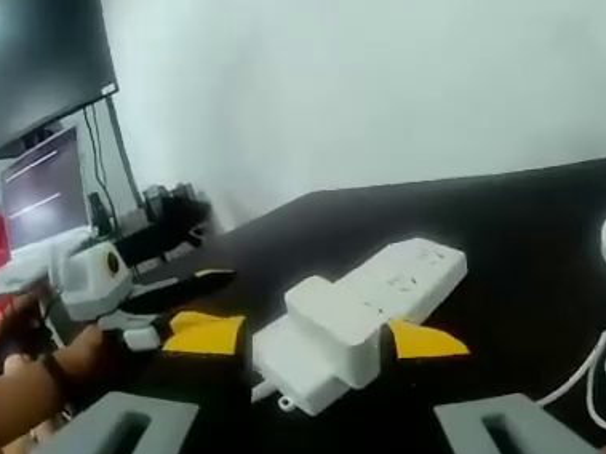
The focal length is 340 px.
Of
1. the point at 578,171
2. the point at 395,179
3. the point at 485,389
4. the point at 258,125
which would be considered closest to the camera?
the point at 485,389

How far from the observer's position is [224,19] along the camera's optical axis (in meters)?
0.936

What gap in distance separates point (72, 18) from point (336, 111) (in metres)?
0.653

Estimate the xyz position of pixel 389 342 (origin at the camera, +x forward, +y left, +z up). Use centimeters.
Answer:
(10.6, -2.8, -3.9)

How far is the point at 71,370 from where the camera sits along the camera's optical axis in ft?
0.860

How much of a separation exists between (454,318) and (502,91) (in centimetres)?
45.2

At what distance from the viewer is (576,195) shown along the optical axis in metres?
0.341

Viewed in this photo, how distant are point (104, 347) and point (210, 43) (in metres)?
1.090

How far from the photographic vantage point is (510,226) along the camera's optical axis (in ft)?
1.162

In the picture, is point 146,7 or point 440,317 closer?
point 440,317

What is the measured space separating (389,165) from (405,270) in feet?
1.620

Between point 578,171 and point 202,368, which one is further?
point 578,171

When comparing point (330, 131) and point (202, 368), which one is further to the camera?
point (330, 131)

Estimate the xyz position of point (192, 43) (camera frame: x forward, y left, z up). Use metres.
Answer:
(1.118, 0.436, 0.686)

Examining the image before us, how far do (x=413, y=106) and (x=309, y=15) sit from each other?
351mm

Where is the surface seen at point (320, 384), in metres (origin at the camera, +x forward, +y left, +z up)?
(0.207, -0.011, -0.105)

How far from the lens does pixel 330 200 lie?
79.2 cm

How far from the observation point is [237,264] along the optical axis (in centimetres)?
56.1

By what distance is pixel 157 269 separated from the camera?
0.668m

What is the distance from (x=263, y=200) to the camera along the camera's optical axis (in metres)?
1.177

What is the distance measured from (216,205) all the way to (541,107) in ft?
4.215

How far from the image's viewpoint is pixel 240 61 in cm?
96.1

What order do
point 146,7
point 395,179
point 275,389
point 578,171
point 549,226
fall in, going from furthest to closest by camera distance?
point 146,7, point 395,179, point 578,171, point 549,226, point 275,389
